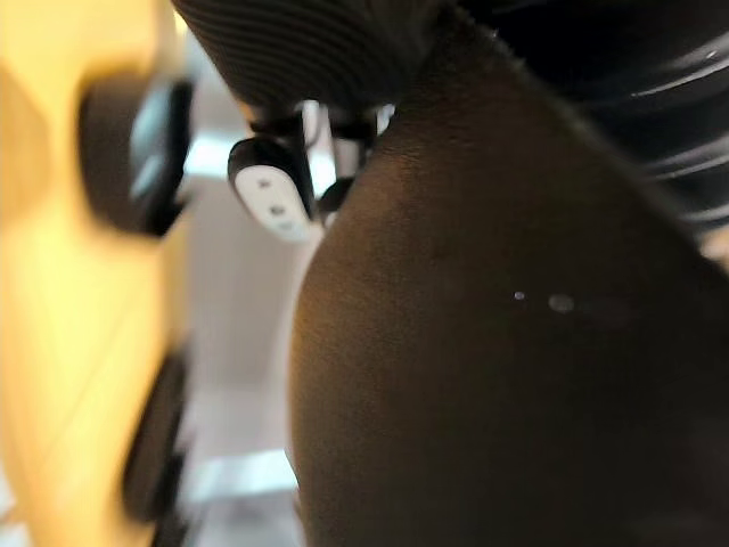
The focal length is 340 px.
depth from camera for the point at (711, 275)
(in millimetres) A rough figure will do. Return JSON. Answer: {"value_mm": 47}
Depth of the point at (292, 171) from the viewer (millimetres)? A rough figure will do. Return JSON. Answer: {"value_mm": 124}
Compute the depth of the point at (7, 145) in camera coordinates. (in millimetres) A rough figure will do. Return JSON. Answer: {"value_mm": 175}
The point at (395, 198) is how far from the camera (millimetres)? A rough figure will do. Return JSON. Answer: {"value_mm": 80}
